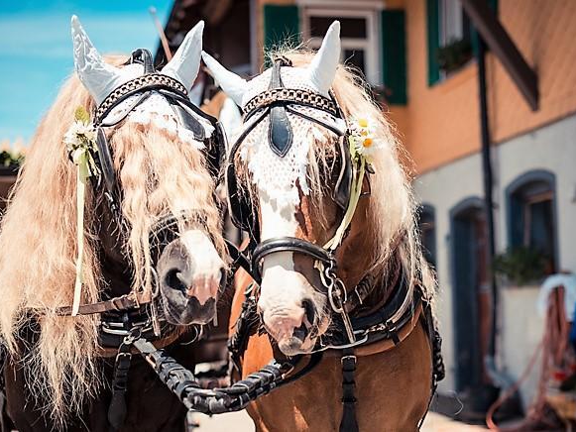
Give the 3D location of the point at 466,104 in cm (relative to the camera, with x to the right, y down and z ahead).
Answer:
(206, -128, 954)

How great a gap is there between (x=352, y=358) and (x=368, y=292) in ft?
0.78

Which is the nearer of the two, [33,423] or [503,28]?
[33,423]

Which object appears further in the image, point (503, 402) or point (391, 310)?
point (503, 402)

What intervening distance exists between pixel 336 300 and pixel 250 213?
1.33 feet

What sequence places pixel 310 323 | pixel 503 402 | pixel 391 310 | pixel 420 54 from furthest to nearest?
pixel 420 54 → pixel 503 402 → pixel 391 310 → pixel 310 323

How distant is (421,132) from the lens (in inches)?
427

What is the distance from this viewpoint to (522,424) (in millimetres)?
7332

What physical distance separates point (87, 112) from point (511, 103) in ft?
21.2

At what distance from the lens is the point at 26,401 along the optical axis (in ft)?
9.65

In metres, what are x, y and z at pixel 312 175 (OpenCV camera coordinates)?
(0.07, -0.12, 2.50)

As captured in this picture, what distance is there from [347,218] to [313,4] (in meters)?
8.71

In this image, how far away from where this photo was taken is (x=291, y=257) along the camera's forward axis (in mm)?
2412

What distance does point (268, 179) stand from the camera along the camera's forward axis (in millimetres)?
2492

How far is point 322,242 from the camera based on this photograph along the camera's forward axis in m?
2.56

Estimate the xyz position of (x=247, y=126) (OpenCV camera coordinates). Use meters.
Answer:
(-0.13, -0.29, 2.65)

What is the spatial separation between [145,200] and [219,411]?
697 millimetres

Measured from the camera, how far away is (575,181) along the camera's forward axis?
283 inches

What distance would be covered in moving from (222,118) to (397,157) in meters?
1.17

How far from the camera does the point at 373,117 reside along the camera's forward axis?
9.56 feet

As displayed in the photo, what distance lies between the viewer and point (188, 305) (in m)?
2.43

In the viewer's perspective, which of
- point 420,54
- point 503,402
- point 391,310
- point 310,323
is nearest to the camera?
point 310,323
